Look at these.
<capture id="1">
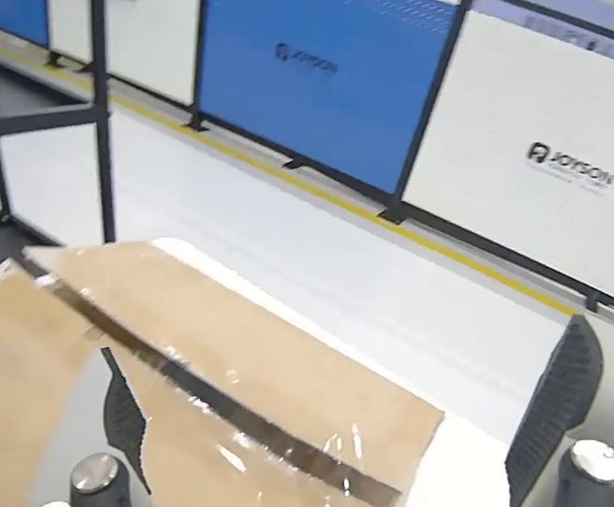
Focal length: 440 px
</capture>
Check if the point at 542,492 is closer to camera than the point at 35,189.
yes
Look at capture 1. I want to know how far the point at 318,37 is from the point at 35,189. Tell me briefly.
Somewhere around 4.9 ft.
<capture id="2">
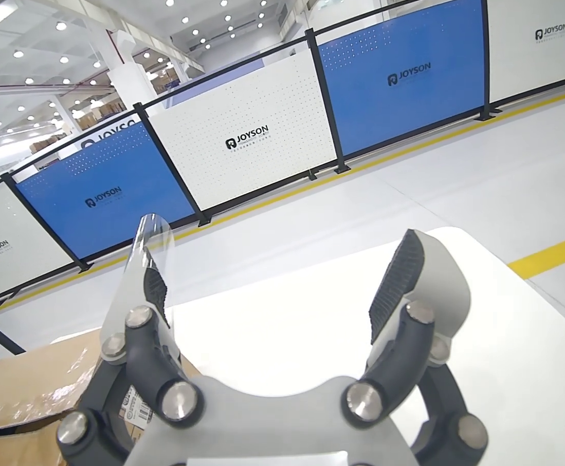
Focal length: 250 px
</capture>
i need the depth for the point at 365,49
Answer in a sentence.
It's 6.2 ft away.
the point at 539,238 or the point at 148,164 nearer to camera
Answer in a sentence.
That would be the point at 539,238.
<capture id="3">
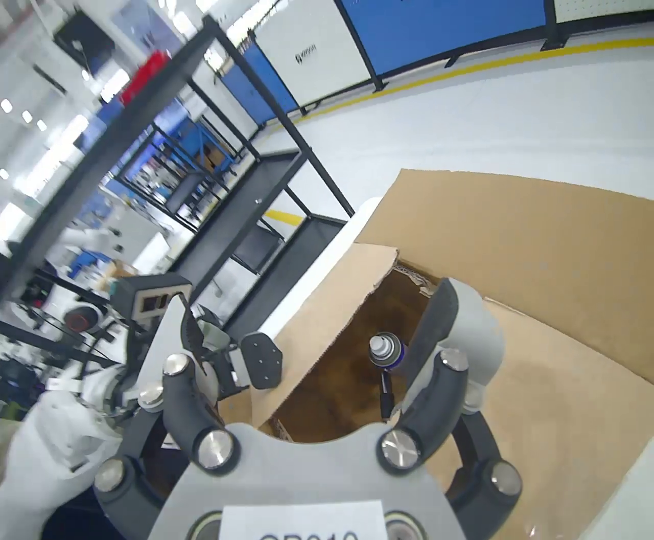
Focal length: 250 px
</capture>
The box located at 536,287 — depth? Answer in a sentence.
Its depth is about 0.6 ft.
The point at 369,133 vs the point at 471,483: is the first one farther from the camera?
yes
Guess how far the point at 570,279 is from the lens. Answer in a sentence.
I'd say 0.6 ft.
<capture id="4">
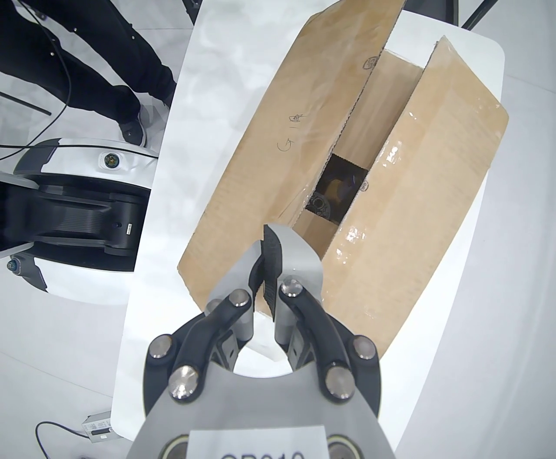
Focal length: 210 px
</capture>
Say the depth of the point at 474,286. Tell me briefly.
Around 3.0 ft.
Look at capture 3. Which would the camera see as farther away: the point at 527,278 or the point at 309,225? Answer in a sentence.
That's the point at 309,225.
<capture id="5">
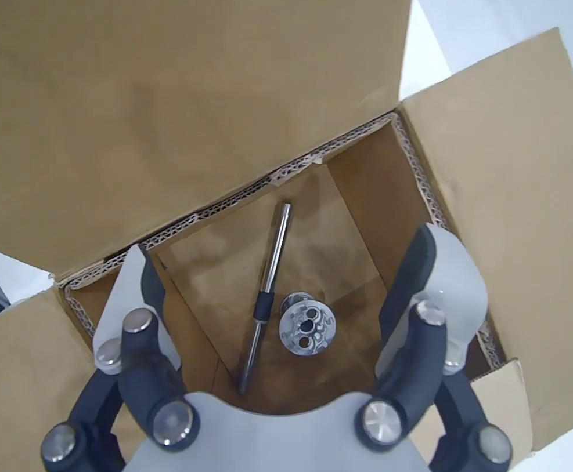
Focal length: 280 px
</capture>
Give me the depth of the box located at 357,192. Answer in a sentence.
I'd estimate 0.9 ft.
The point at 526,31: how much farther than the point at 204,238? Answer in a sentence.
That's about 2.4 ft.
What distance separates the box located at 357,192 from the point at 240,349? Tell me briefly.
Somewhere around 0.7 ft.
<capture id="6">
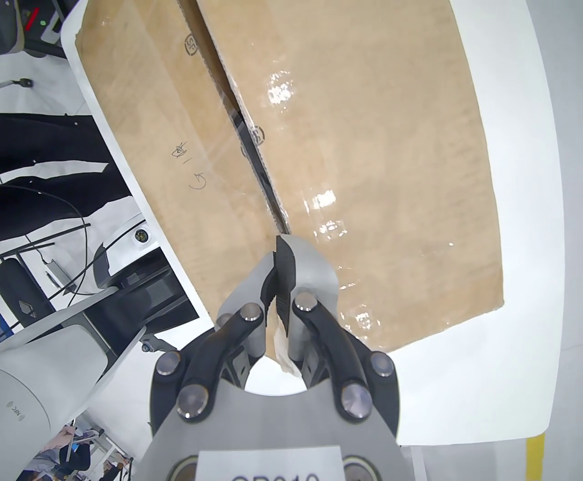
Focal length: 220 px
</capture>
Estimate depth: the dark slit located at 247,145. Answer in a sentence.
I'd estimate 0.4 ft.
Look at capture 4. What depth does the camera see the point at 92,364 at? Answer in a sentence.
I'd estimate 2.9 ft.
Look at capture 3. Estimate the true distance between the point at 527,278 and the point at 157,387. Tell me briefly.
~0.8 ft
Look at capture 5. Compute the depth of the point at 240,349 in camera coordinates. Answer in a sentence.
The depth is 1.1 ft.
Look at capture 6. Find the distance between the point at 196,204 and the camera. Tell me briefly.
Roughly 0.5 ft from the viewpoint.
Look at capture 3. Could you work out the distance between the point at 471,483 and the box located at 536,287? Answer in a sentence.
It's about 0.6 ft.
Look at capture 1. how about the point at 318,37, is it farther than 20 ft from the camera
no
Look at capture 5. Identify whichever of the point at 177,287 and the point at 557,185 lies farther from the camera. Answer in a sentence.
The point at 177,287 lies farther out.
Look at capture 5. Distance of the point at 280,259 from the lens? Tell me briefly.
Looks like 1.0 ft.
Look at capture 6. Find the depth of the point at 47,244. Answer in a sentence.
It's 3.9 ft away.
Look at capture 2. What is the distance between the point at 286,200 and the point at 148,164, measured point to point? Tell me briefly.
Roughly 4.0 ft in a straight line.
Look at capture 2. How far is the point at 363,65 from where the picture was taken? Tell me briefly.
Somewhere near 6.4 ft.
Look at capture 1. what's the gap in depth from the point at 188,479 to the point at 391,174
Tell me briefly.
7.1 ft more distance.
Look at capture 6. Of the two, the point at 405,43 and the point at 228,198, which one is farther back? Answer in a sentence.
The point at 228,198 sits farther back.
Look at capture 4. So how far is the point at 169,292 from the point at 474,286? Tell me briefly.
Approximately 4.2 ft.
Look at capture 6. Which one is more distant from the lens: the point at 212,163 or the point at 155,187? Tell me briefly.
Farther: the point at 155,187
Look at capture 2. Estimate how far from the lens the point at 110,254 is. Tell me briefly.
8.4 ft from the camera.
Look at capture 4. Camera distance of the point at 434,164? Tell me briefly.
Depth: 0.5 ft.
